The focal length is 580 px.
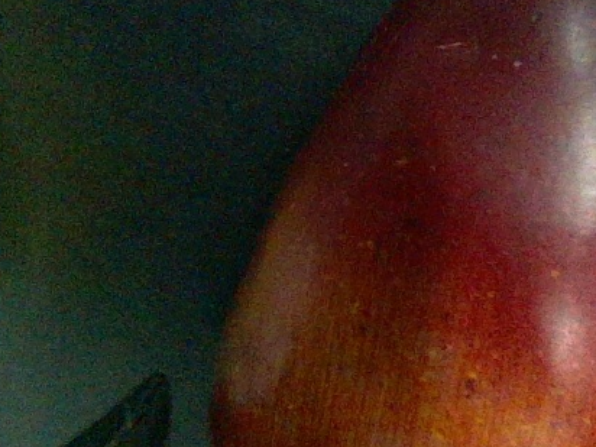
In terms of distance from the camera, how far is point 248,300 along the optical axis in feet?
0.28

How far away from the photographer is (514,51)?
0.07 meters

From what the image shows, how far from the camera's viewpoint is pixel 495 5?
0.225 feet

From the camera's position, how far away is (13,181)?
0.16 metres

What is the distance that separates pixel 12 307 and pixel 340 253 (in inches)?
5.28

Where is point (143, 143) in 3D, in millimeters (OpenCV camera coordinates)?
(-37, -19, 144)

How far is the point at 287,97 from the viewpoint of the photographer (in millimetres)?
126

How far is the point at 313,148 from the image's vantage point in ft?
0.27

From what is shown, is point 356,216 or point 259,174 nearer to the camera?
point 356,216

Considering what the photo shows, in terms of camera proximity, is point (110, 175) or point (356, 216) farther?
point (110, 175)

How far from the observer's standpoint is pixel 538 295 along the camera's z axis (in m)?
0.06

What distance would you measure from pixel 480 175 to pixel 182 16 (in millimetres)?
93

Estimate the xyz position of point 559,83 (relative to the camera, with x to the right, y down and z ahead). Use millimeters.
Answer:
(29, -16, 63)

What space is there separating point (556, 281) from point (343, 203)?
0.03m

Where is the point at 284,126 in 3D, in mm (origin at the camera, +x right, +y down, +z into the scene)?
(-3, -21, 127)

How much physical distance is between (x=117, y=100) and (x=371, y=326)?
102mm

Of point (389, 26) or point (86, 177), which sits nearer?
point (389, 26)

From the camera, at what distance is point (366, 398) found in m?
0.07

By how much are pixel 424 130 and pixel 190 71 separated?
3.24 inches

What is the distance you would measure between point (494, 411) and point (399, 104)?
3.8cm

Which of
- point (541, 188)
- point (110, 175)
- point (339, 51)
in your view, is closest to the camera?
point (541, 188)

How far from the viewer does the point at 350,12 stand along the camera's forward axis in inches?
4.62

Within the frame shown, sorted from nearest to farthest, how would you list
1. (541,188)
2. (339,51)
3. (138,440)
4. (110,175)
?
1. (541,188)
2. (138,440)
3. (339,51)
4. (110,175)
